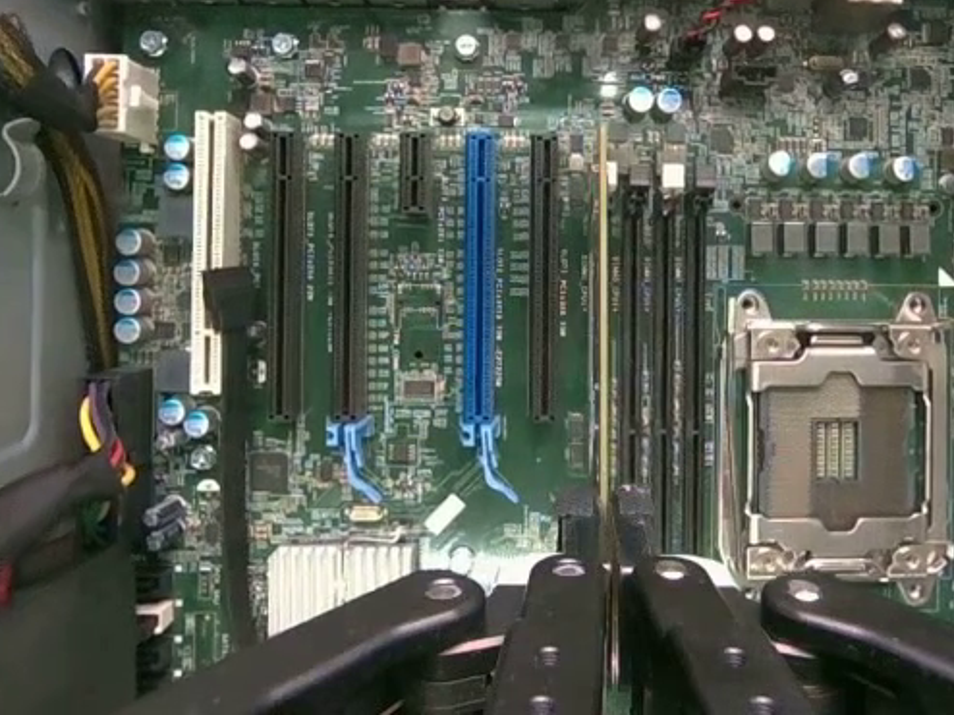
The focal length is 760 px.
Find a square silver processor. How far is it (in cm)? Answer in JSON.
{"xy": [844, 468], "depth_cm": 24.6}
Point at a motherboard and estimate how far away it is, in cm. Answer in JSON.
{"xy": [566, 252], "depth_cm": 24.6}
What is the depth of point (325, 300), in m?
0.242
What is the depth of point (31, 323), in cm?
21.1
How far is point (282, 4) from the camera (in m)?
0.244
